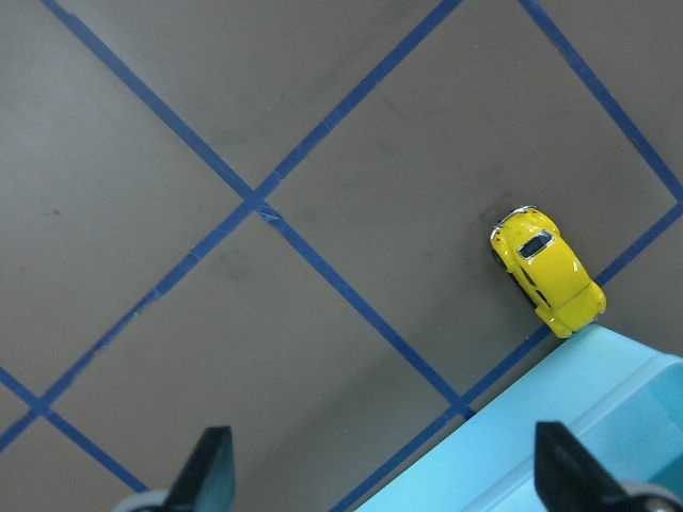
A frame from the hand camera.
Prompt: left or right to line up w/ the car seen at <527, 244>?
[A] right
[B] left
Response: A

Prompt: in gripper frame, up/down to the car seen at <527, 244>?
[A] 48mm up
[B] 48mm down
Response: A

Prompt: Going 100mm along the direction the fingers point: short of the car seen at <527, 244> still?
[A] No
[B] Yes
Response: B

